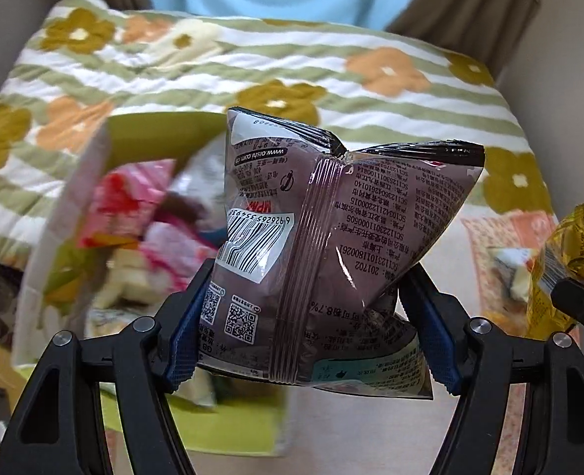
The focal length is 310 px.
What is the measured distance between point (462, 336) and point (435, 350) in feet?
0.039

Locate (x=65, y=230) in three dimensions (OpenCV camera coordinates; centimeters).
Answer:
(-24.3, 0.4, 26.0)

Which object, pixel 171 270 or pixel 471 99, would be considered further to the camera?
pixel 471 99

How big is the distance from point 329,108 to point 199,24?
0.609 m

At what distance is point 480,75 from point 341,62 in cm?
59.9

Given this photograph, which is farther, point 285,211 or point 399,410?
point 399,410

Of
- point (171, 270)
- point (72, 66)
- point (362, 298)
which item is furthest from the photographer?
point (72, 66)

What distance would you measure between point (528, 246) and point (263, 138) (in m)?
0.500

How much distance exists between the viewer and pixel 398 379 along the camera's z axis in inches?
3.98

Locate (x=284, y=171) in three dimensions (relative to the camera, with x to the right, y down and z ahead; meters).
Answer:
(-0.002, -0.021, 0.097)

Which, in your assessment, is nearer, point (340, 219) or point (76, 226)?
point (340, 219)

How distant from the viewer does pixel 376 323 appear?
3.61 inches

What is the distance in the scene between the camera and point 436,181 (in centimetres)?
8.8

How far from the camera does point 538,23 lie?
664 mm

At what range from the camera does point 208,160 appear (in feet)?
1.011

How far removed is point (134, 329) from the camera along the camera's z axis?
0.077 m

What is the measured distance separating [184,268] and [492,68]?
144.8cm

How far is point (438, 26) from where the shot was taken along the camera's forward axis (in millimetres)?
971

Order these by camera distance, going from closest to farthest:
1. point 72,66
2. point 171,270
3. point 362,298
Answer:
point 362,298 → point 171,270 → point 72,66

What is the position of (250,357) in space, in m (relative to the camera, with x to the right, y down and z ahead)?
(-0.013, 0.039, 0.092)

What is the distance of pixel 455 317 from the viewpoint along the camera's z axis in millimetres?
81

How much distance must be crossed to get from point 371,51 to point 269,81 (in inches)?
15.74

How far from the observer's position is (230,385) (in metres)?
0.264
